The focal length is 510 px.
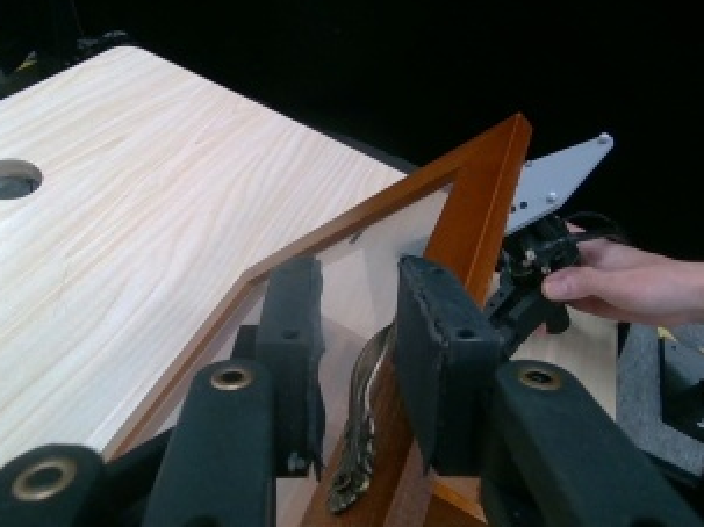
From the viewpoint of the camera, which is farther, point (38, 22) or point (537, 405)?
point (38, 22)

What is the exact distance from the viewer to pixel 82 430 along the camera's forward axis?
0.284 metres

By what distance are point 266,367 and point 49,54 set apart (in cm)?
160.7

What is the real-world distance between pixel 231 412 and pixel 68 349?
0.302m

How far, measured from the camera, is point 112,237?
38.1cm

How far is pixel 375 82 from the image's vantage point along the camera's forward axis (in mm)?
771

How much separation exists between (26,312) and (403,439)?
0.319m

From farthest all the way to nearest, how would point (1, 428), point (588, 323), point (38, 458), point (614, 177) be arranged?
point (614, 177) > point (588, 323) > point (1, 428) > point (38, 458)

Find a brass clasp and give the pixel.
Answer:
(363, 416)

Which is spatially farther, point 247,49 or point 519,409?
point 247,49

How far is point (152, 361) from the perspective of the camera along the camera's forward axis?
0.325 m

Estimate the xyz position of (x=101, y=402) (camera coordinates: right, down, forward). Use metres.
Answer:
(-0.155, 0.086, 0.298)

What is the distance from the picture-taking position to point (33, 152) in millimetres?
413

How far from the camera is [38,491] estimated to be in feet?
0.176

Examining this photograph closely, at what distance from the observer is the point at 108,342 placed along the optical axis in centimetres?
32.4

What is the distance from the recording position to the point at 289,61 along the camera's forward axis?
0.830 m

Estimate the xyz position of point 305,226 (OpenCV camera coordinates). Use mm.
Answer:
(-43, -34, 457)

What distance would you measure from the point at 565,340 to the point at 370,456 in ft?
1.346
